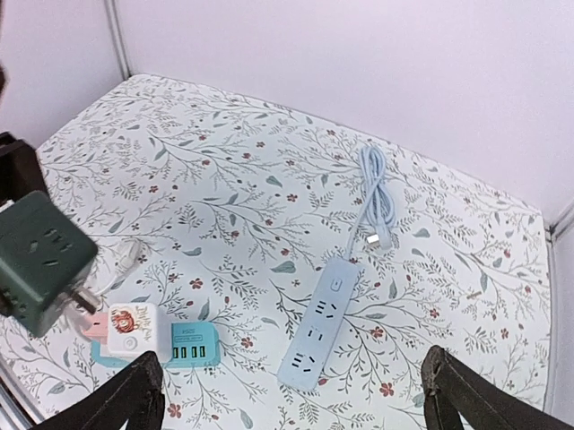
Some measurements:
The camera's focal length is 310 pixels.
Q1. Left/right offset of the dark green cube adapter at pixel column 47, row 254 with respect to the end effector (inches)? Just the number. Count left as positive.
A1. +4.9

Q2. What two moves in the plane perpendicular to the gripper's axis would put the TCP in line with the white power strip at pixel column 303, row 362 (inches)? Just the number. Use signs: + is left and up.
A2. [-0.6, -7.5]

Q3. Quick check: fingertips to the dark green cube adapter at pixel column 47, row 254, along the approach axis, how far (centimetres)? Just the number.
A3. 3.9

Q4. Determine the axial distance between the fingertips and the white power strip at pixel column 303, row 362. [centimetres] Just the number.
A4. 14.9

